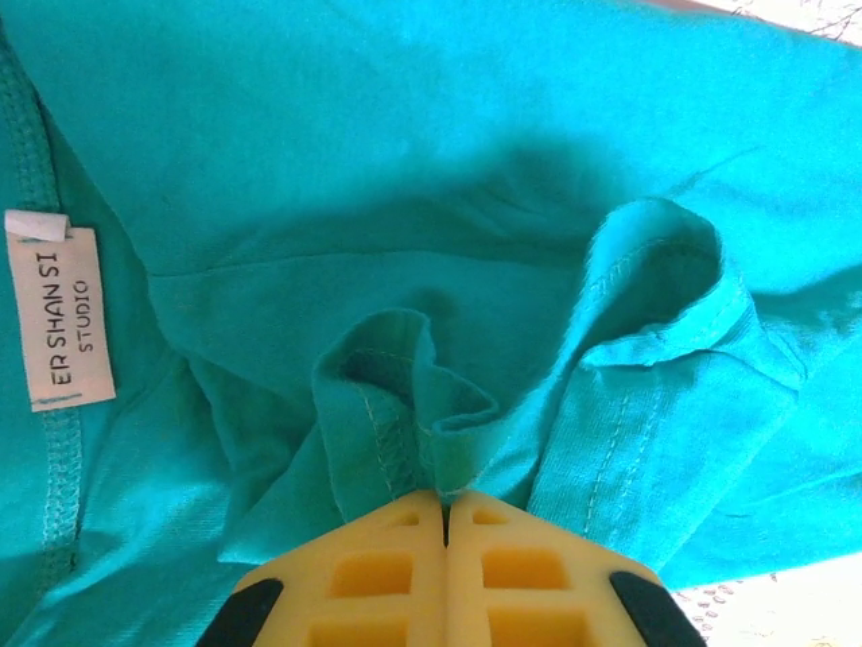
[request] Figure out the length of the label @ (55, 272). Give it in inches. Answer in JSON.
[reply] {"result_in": 1.7}
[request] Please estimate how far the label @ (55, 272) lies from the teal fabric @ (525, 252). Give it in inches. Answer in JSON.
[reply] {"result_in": 4.7}
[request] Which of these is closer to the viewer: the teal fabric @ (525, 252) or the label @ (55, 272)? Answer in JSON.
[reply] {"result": "label"}
